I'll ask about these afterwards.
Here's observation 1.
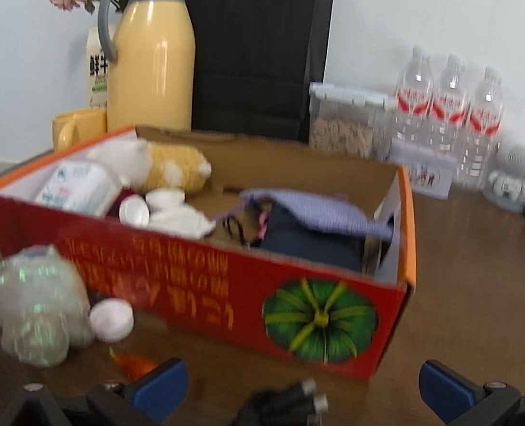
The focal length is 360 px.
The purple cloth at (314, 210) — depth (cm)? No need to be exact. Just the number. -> 25
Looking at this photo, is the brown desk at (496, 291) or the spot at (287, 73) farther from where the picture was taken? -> spot at (287, 73)
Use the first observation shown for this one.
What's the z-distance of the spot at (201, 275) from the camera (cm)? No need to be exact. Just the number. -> 18
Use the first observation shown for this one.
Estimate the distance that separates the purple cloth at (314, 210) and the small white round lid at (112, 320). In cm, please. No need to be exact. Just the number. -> 16
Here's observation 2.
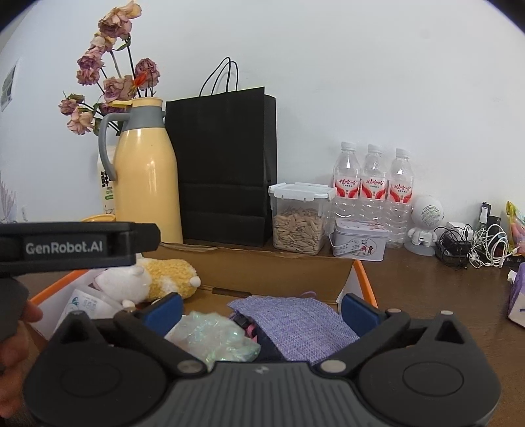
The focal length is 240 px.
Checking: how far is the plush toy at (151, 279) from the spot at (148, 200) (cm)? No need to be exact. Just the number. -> 19
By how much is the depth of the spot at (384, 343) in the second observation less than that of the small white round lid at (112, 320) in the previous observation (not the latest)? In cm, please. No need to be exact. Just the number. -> 14
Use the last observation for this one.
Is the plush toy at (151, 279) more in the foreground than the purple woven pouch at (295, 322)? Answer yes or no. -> no
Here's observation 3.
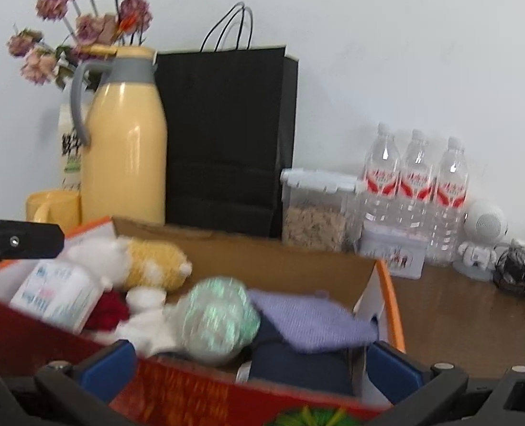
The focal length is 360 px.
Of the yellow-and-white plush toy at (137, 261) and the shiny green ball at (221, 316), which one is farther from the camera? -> yellow-and-white plush toy
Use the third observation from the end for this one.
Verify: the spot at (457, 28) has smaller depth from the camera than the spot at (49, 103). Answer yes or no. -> yes
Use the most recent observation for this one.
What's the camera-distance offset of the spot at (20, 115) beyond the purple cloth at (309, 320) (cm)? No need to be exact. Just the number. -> 60
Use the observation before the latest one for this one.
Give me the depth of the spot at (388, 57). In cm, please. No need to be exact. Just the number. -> 40
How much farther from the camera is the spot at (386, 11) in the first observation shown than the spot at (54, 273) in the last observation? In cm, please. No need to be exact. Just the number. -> 29
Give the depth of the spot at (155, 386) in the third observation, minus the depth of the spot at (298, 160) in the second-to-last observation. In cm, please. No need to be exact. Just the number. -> -38
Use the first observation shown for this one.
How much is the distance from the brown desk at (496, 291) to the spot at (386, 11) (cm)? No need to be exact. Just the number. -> 51
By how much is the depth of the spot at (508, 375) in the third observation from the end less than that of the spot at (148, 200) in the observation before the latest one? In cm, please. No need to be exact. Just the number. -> 23
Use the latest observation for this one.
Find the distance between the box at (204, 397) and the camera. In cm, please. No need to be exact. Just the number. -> 16
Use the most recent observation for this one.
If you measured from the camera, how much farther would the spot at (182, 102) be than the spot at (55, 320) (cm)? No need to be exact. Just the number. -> 37
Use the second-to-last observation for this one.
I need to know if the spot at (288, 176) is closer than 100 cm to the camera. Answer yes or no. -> yes
